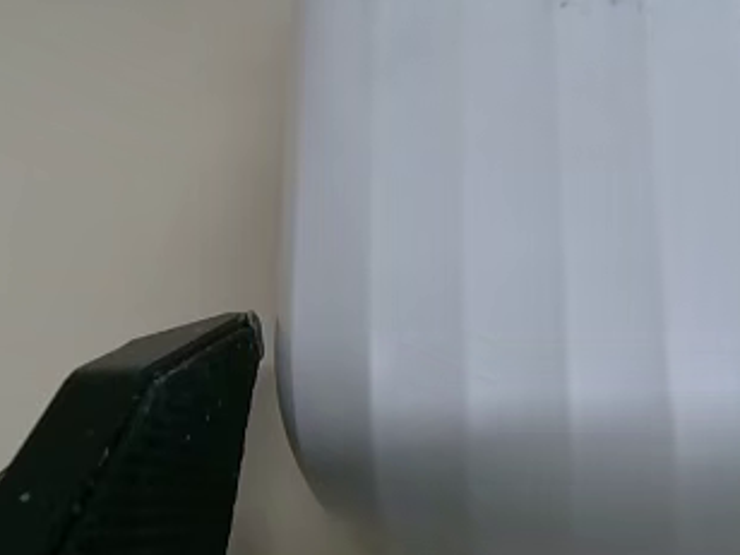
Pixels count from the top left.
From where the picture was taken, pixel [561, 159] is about 7.5 cm away.
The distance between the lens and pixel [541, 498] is 6.9 cm.
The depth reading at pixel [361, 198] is 7.8 cm.
